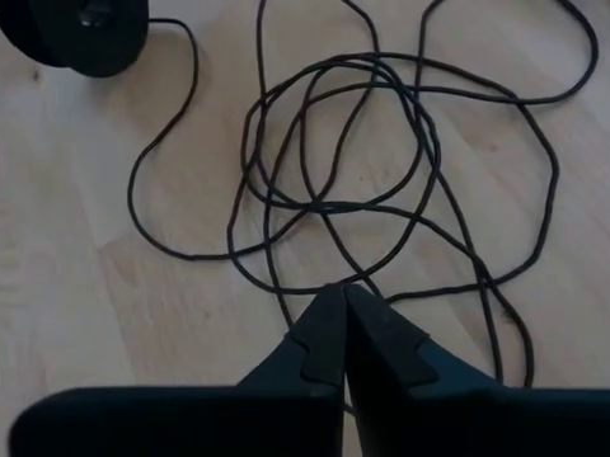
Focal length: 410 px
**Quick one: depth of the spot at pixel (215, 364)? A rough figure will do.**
The camera is 7 inches from the spot at pixel (215, 364).

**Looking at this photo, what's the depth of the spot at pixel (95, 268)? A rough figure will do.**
Roughly 8 inches.

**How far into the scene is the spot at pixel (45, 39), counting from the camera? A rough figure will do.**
It's roughly 7 inches from the lens.

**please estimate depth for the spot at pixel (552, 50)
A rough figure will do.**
7 inches, roughly.

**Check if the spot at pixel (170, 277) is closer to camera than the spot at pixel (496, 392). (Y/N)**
N

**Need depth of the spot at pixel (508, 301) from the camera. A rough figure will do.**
It's roughly 6 inches from the lens.

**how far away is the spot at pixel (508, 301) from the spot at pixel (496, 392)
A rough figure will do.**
Straight line: 5 inches.

